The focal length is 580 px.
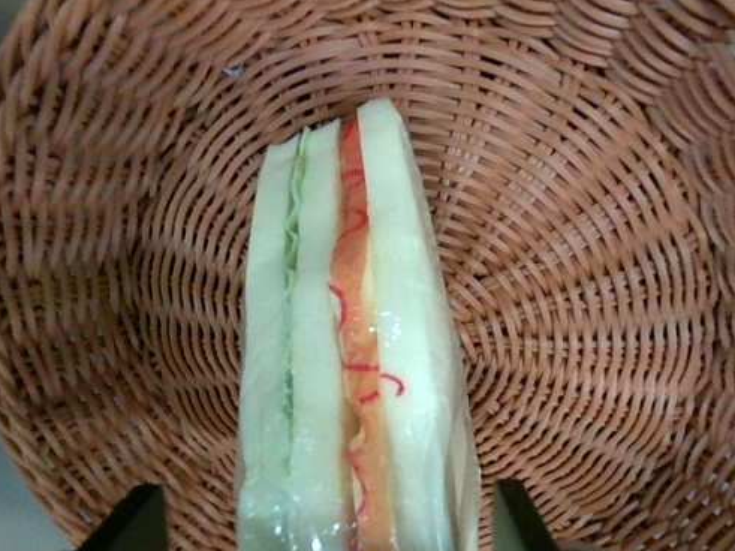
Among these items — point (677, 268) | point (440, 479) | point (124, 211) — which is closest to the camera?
point (440, 479)

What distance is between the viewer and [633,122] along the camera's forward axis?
0.179m

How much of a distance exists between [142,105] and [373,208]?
9.2 cm

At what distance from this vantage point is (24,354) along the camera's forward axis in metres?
0.214

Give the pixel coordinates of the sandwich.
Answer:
[357, 434]

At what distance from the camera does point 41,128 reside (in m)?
0.181

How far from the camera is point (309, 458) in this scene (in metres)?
0.132

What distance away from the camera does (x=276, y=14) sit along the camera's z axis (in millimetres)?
186

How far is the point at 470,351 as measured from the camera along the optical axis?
210 mm

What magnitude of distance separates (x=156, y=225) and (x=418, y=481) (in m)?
0.148

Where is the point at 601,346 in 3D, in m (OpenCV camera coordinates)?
(0.083, 0.025, 0.199)

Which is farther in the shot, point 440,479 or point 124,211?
point 124,211

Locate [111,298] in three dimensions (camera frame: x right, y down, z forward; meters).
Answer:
(-0.099, 0.009, 0.231)

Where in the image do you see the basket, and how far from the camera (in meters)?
(596, 270), 0.193 meters

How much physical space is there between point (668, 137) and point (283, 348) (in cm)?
13.4

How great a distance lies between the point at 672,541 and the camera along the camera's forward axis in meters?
0.200

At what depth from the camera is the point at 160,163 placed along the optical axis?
21.7 centimetres

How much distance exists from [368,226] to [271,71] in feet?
0.254

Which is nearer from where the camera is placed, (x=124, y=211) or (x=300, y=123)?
(x=300, y=123)
